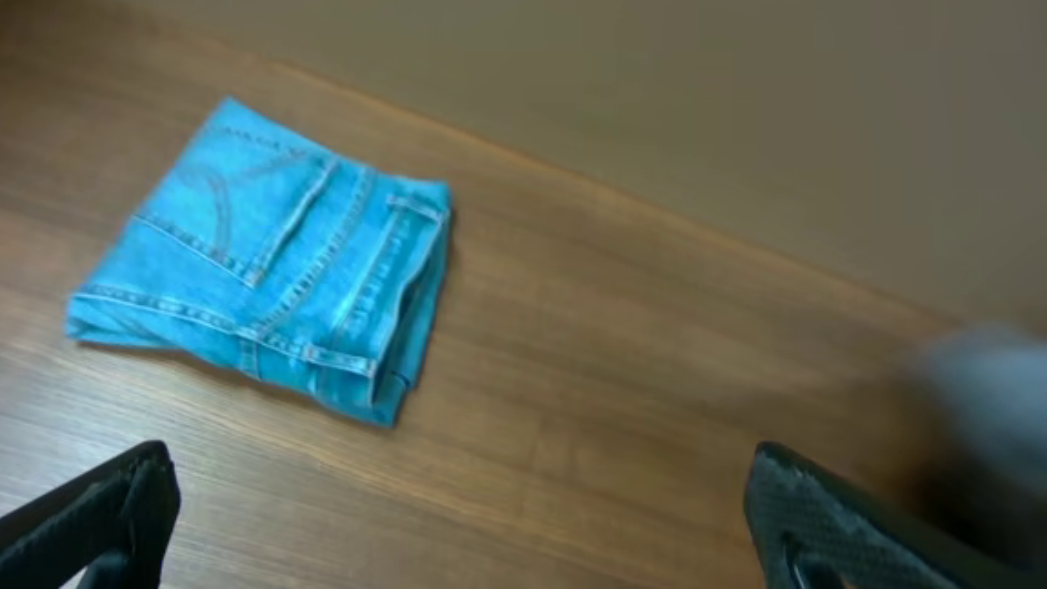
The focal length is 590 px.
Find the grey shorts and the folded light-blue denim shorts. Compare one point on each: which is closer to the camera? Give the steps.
Grey shorts: pixel (975, 426), depth ≈ 59.2 cm
Folded light-blue denim shorts: pixel (277, 262), depth ≈ 45.1 cm
Depths: 45.1 < 59.2
Closer to the camera: folded light-blue denim shorts
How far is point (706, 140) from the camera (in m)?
0.562
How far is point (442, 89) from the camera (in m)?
0.597
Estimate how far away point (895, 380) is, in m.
0.599
